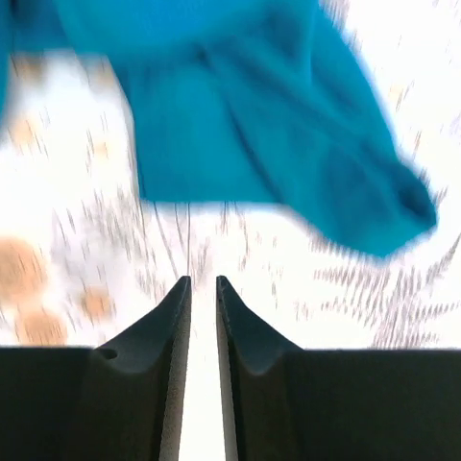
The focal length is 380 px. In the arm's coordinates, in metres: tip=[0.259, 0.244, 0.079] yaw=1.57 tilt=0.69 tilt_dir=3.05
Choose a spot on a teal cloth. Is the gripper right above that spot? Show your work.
Teal cloth: at (255, 108)
Spot straight below the gripper: (195, 246)
Gap right in the image ~ 0.032 m
Gap up in the image ~ 0.075 m
Image right, in the arm's axes = (cos(yaw), sin(yaw)) = (cos(1.57), sin(1.57)) = (0.001, 1.000)
Image up, in the arm's axes = (-sin(yaw), cos(yaw)) = (-1.000, 0.001)
Move = gap right * image right + gap up * image up = 0.032 * (0.001, 1.000) + 0.075 * (-1.000, 0.001) = (-0.075, 0.032) m
Goal = tip + move = (0.259, 0.244) + (-0.075, 0.032) = (0.184, 0.276) m
Distance to move = sqrt((-0.075)**2 + 0.032**2) = 0.082 m
Lined up (within 0.02 m)? 0.082 >= 0.02, so no
